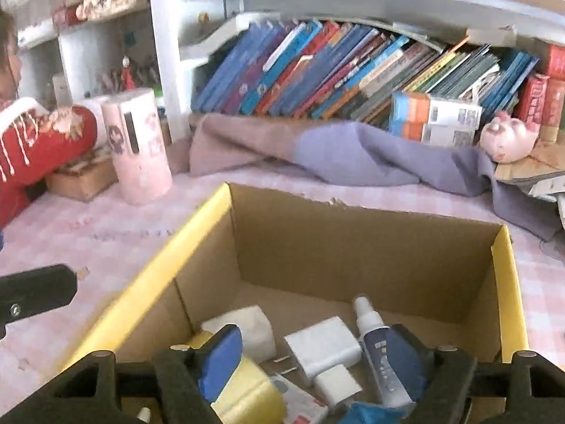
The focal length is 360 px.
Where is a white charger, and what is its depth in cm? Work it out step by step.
Pixel: (328, 343)
Edges: (296, 361), (353, 335)
Apparent span = sqrt((353 - 296)^2 + (361 - 335)^2) = 63 px
True span ≈ 5.1 cm
Depth = focal length * true span / apparent span = 360 * 5.1 / 63 = 29.1 cm
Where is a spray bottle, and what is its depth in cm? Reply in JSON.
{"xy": [373, 330], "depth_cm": 28.3}
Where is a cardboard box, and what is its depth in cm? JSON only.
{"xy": [293, 256], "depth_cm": 33.1}
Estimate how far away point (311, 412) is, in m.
0.24
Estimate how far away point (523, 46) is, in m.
0.52
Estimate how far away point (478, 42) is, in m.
0.50
